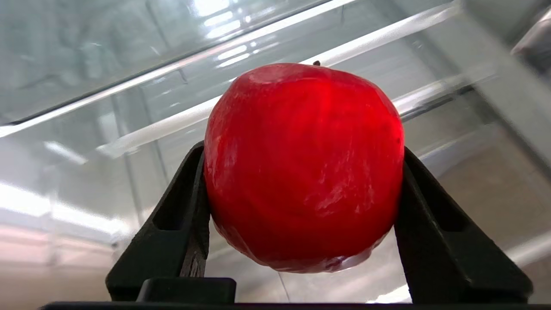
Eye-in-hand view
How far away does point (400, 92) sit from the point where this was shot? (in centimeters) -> About 36.6 cm.
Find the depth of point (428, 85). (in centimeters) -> About 37.1 cm.
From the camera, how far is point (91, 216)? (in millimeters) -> About 307 mm.
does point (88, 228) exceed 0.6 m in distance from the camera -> No.
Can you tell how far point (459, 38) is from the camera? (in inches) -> About 13.0 in.
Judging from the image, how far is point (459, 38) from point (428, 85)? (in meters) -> About 0.064 m.
